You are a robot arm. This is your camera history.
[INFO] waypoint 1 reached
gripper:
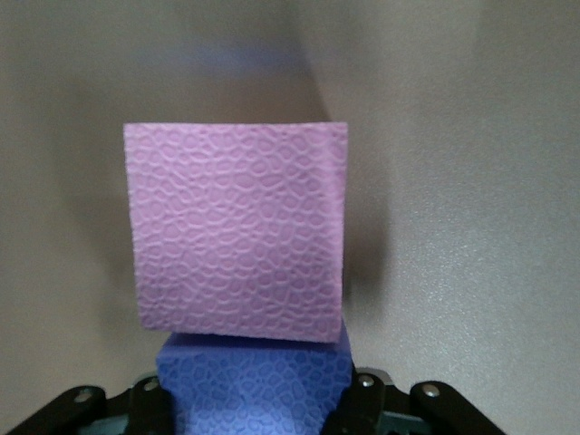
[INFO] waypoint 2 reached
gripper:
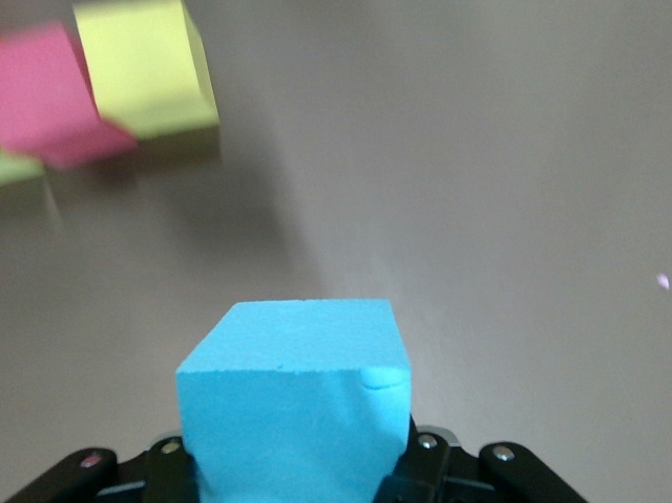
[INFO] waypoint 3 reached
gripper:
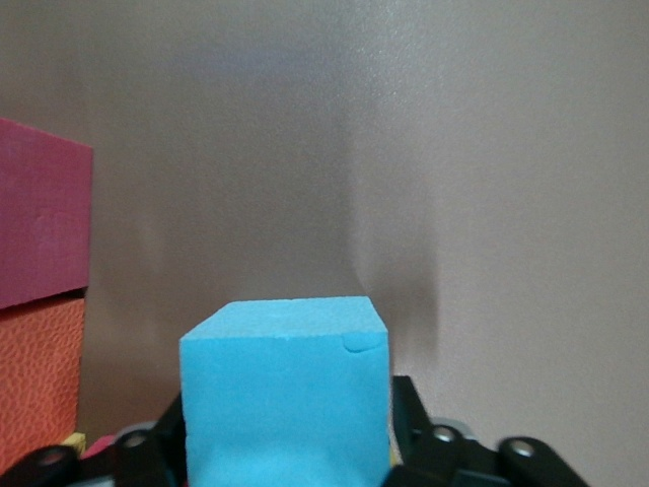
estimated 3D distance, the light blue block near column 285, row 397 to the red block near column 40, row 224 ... 11 cm
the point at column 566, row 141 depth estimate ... 17 cm
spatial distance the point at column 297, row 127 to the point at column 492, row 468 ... 14 cm
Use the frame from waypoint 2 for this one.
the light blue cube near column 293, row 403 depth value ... 10 cm
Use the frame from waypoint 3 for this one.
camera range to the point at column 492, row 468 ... 10 cm
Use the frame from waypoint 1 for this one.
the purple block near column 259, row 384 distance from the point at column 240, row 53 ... 13 cm
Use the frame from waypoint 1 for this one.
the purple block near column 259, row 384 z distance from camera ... 11 cm
